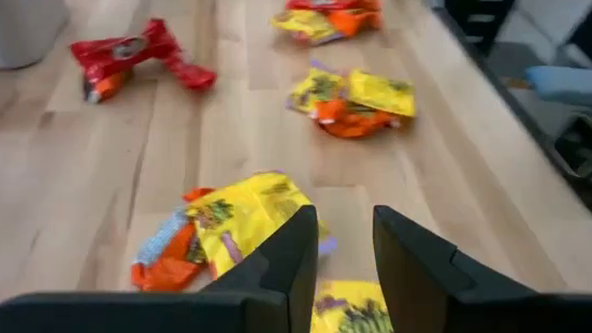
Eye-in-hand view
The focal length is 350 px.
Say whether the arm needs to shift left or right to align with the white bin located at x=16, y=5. Left.
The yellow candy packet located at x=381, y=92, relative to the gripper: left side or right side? Right.
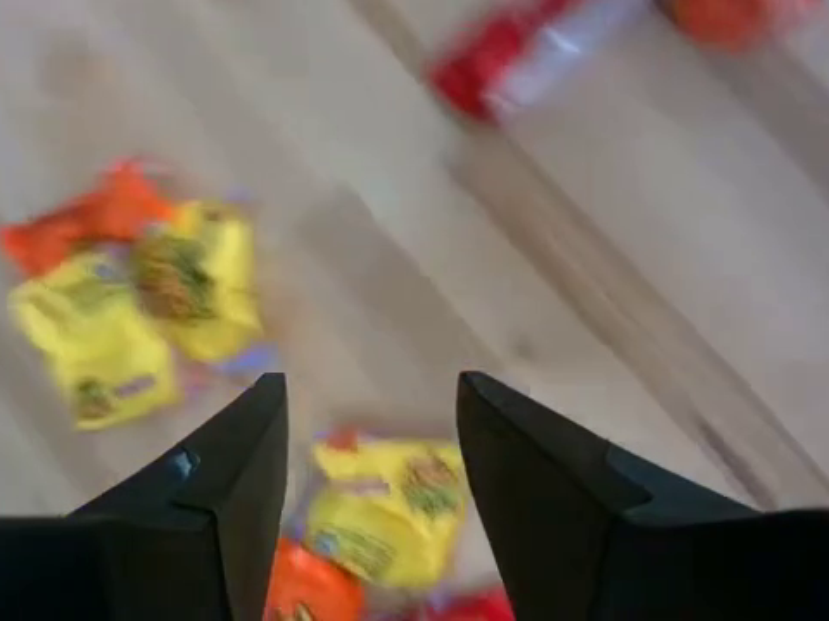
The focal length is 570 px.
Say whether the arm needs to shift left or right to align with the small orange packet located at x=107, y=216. Left.
